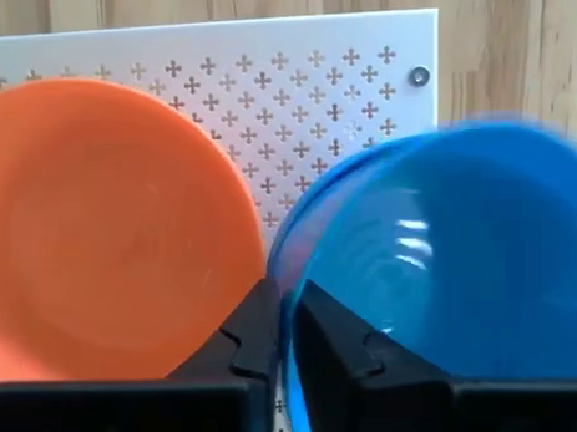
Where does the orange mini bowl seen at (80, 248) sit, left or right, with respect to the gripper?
left
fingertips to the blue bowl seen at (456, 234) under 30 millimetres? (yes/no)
no
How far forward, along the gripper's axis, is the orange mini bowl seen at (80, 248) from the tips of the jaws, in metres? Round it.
0.06
